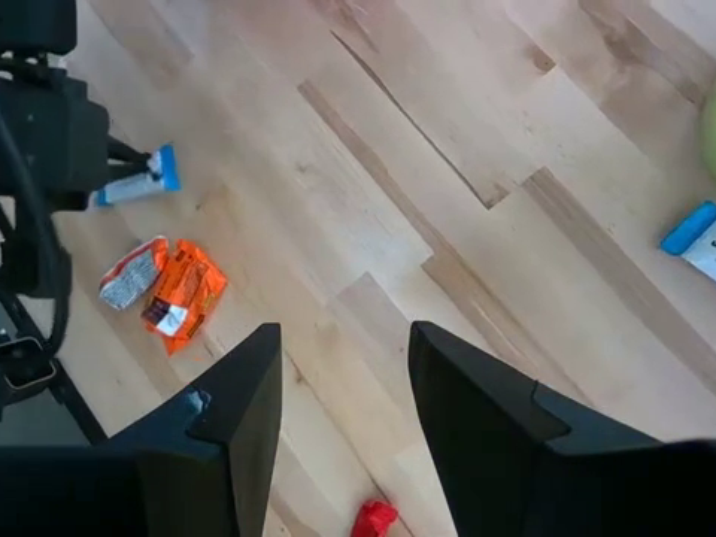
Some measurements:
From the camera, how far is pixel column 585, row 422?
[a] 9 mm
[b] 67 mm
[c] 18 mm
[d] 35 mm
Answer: b
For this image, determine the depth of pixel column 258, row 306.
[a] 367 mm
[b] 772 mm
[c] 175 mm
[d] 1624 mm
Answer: a
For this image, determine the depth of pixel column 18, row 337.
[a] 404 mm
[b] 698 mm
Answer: a
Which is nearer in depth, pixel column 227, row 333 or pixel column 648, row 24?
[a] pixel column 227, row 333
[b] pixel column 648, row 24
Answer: b
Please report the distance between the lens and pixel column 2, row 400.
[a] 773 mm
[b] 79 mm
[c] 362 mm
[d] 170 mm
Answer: c
